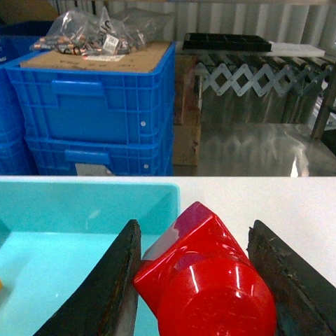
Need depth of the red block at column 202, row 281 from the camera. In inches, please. 2.7 inches
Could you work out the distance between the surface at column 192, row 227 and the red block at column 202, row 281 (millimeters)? 23 millimeters
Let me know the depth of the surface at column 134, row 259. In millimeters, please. 84 millimeters
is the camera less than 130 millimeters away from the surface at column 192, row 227 yes
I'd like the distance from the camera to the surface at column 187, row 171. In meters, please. 1.161 meters
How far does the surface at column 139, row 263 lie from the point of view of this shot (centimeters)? 8.5 centimeters
